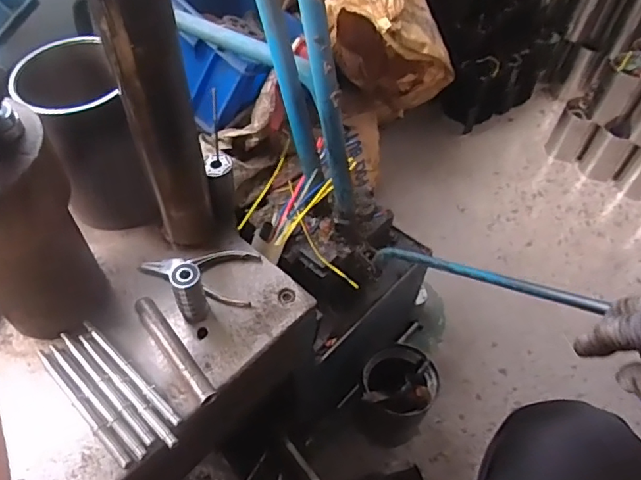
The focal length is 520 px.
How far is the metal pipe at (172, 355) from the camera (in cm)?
54.7
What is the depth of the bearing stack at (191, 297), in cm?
55.3
